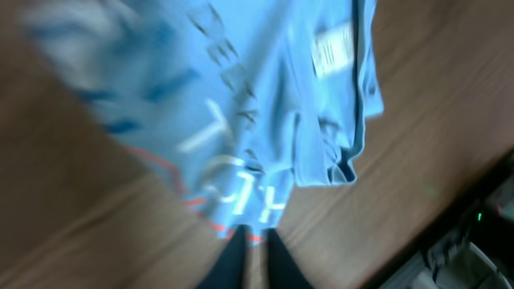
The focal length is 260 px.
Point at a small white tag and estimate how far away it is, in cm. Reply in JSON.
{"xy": [332, 45], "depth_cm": 22.9}
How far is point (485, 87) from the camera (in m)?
0.35
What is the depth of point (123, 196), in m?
0.21
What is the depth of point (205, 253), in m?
0.26
